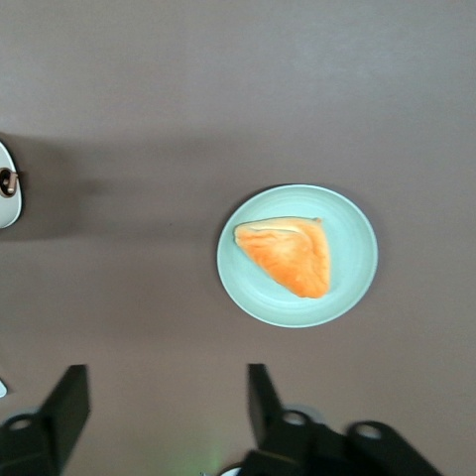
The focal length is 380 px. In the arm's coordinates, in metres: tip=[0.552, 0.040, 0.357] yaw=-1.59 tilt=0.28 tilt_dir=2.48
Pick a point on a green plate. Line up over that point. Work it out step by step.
Green plate: pixel (251, 288)
Going straight down, the gripper lands at: (236, 184)
Gap right in the picture ~ 0.025 m
Gap up in the picture ~ -0.141 m
Picture right, in the arm's axes = (cos(yaw), sin(yaw)) = (cos(-1.59), sin(-1.59)) = (-0.019, -1.000)
Picture up, in the arm's axes = (-sin(yaw), cos(yaw)) = (1.000, -0.019)
Move = gap right * picture right + gap up * picture up = 0.025 * (-0.019, -1.000) + (-0.141) * (1.000, -0.019) = (-0.141, -0.022) m
Goal = tip + move = (0.552, 0.040) + (-0.141, -0.022) = (0.411, 0.018) m
Distance to move = sqrt((-0.141)**2 + (-0.022)**2) = 0.143 m
Lined up before the move (within 0.02 m)? 0.143 >= 0.02, so no
